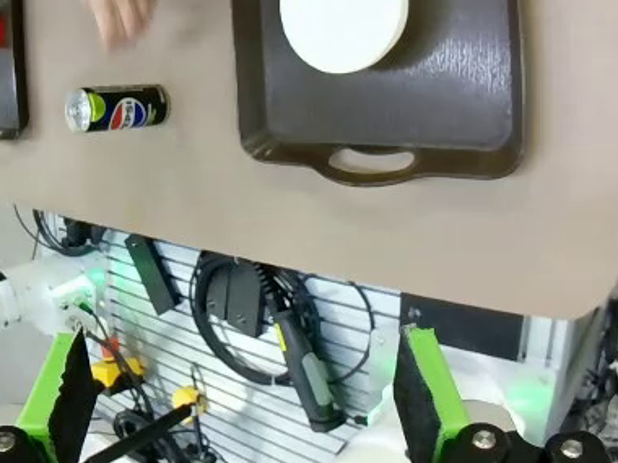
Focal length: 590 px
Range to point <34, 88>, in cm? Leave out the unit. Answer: 85.6
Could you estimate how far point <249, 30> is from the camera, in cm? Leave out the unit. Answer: 55.9
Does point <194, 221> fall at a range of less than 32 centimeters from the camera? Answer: Nope
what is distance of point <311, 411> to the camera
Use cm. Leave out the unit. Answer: 77.6
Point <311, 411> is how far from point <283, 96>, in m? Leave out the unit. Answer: 0.431
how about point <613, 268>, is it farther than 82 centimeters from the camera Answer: Nope
